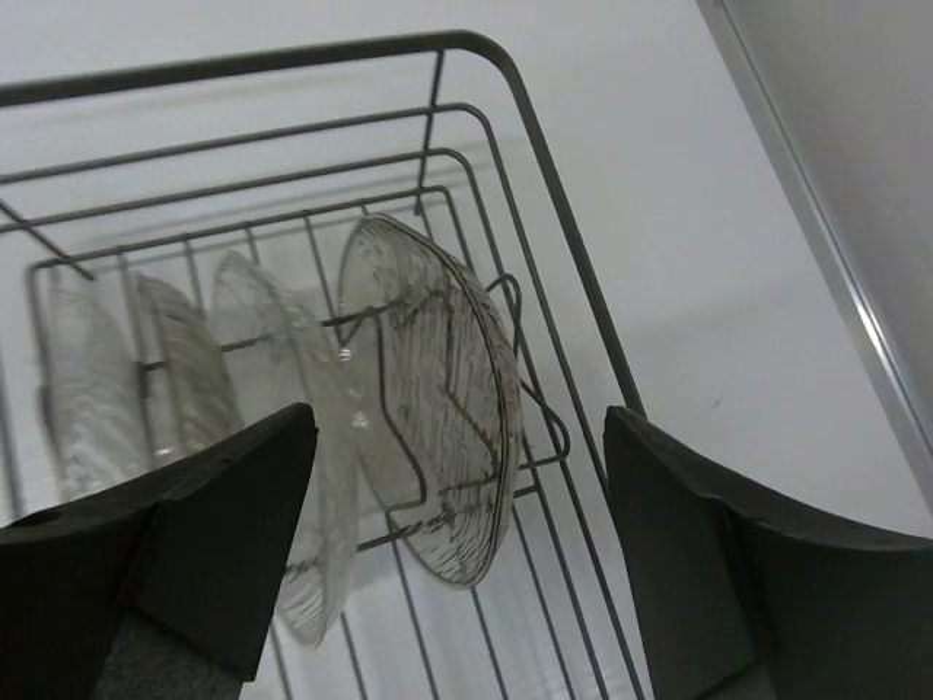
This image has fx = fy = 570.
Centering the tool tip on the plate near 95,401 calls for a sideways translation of 4.1 inches left.
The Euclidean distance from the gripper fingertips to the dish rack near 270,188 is 9.1 inches.
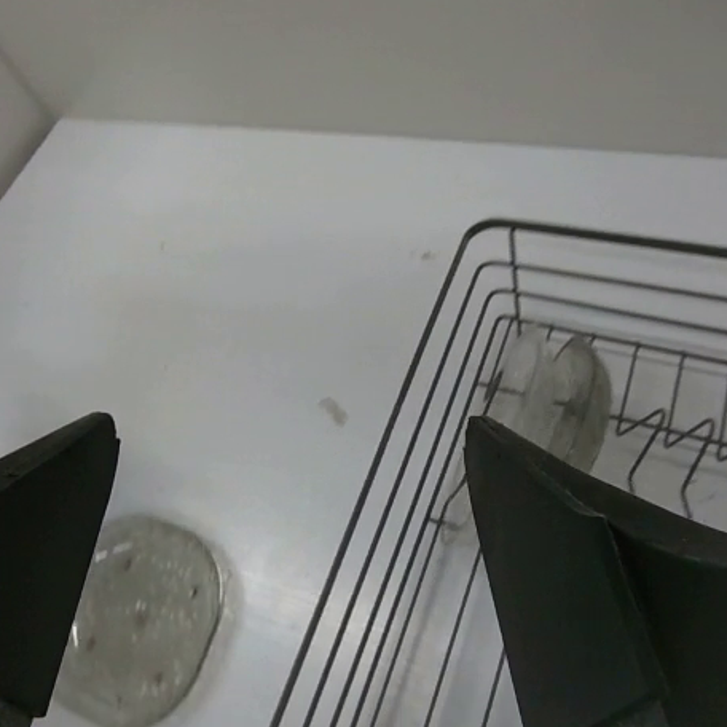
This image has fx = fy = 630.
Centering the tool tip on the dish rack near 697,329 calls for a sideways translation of 11.4 inches right.
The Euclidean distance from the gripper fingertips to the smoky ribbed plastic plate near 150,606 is 15.4 inches.
